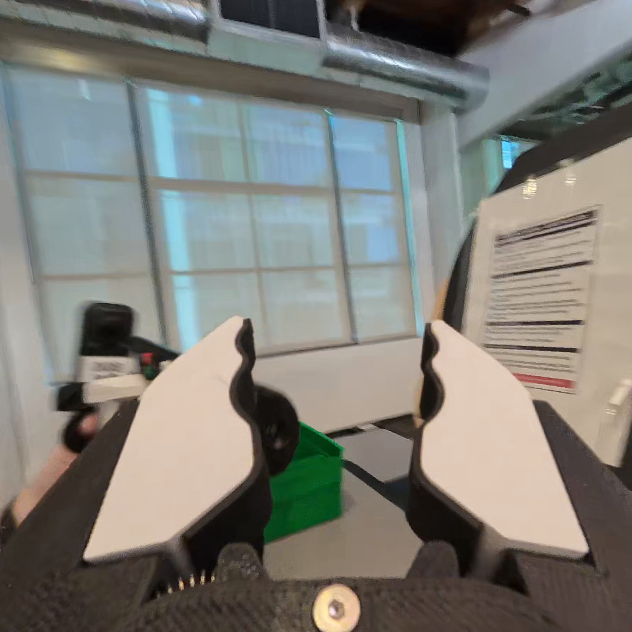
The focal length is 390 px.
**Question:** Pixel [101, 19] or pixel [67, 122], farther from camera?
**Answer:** The more distant is pixel [67, 122].

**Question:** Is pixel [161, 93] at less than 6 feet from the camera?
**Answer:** No

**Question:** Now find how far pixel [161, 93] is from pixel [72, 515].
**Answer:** I'd say 11.6 feet.

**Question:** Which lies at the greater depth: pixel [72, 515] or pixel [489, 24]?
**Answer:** Pixel [489, 24], it's more distant.

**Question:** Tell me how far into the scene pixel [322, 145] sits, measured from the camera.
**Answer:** Approximately 11.4 feet.

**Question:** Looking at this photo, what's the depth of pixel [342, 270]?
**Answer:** 11.4 feet or so.

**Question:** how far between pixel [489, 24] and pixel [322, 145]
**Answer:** roughly 5.2 feet

